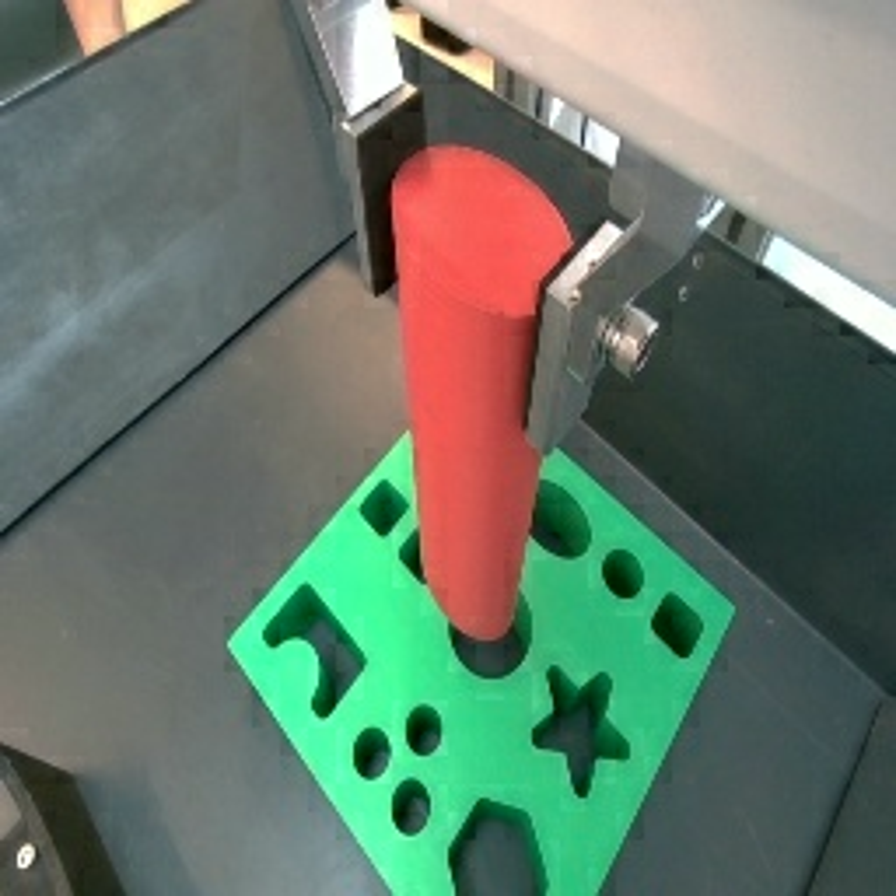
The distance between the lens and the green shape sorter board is 342 mm.
